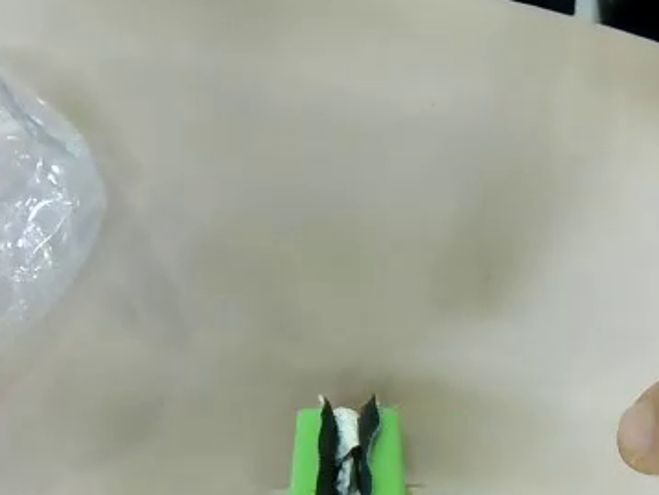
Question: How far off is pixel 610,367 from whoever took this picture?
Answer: 16.0 centimeters

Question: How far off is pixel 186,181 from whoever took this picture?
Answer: 15.4 centimeters

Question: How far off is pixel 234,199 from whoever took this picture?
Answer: 15.4 centimeters

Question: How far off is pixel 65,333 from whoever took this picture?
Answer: 15.9 centimeters

